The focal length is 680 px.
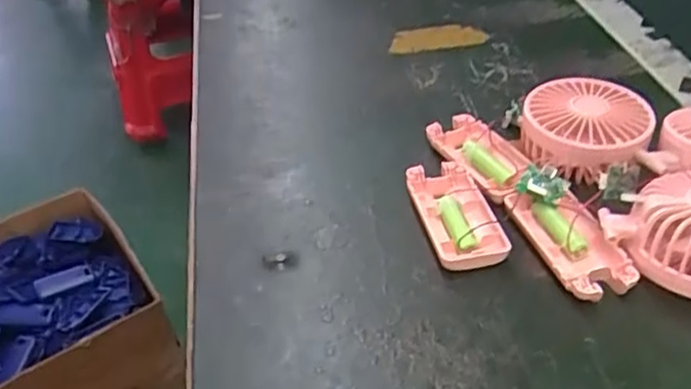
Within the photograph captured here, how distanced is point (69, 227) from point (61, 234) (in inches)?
0.69

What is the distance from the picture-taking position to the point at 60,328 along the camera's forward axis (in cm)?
105.2

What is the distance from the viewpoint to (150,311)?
3.360 feet

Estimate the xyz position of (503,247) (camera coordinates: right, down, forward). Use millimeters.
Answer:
(99, 33, 424)

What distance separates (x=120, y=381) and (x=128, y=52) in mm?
917

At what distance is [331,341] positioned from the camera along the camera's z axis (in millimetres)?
384

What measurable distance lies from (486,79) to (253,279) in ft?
1.00

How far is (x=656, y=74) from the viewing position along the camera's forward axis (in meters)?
0.61

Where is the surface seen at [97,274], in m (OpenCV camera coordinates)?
(-0.423, 0.136, 1.154)

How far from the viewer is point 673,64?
61.1 cm

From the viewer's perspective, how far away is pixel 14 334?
3.402 ft

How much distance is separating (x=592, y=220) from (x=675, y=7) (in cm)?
56.1

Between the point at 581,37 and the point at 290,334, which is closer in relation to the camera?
the point at 290,334

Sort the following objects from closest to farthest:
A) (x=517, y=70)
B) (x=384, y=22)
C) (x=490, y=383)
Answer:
(x=490, y=383) → (x=517, y=70) → (x=384, y=22)

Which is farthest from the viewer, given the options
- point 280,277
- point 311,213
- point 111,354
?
point 111,354

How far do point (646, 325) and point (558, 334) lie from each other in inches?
2.03

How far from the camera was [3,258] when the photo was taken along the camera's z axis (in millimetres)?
1126

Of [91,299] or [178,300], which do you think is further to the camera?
[178,300]

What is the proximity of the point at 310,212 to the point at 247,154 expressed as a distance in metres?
0.10

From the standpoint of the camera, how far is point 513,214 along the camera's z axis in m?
0.44

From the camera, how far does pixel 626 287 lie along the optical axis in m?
0.40

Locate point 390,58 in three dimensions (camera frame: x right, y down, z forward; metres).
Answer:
(0.044, -0.133, 0.662)

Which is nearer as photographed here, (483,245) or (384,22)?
(483,245)
